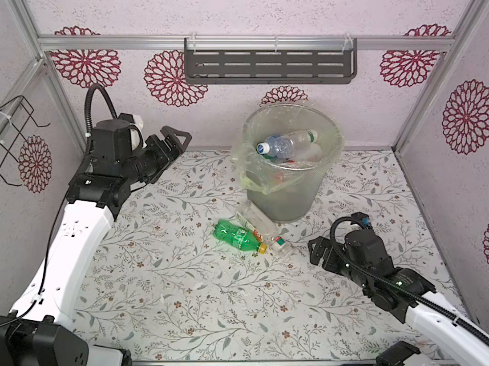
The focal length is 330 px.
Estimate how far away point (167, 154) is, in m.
0.654
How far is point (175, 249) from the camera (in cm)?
97.7
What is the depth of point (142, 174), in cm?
63.5
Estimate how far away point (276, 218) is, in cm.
102.1
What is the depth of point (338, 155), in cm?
85.5
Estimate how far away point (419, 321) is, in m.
0.532
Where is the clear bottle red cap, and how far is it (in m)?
(309, 153), 0.937 m
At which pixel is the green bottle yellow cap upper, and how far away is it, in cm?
(244, 239), 93.1 cm
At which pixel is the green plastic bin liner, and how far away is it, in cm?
(258, 172), 85.8 cm
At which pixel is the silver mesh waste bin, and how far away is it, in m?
(290, 191), 0.956 m
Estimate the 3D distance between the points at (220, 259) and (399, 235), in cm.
55.1
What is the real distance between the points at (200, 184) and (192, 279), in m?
0.339
